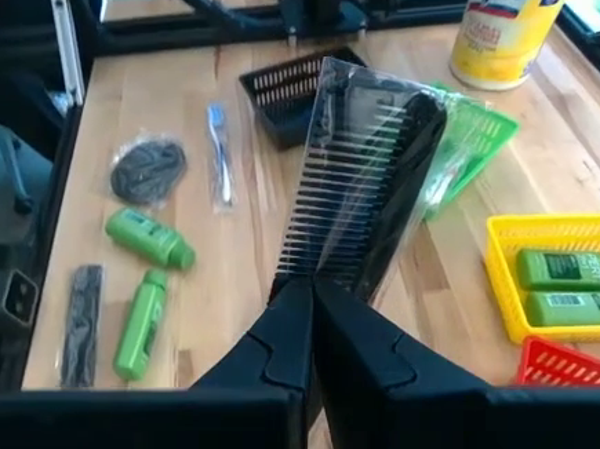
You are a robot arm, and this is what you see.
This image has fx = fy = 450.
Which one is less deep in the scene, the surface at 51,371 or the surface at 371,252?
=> the surface at 371,252
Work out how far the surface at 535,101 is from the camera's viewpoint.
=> 60.5 cm
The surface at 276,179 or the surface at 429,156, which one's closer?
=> the surface at 429,156
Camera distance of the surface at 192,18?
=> 69.0 cm
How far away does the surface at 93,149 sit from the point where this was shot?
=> 55.0 cm
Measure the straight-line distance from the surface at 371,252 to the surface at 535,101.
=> 58.8 cm
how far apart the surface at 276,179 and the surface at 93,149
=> 24.0 cm
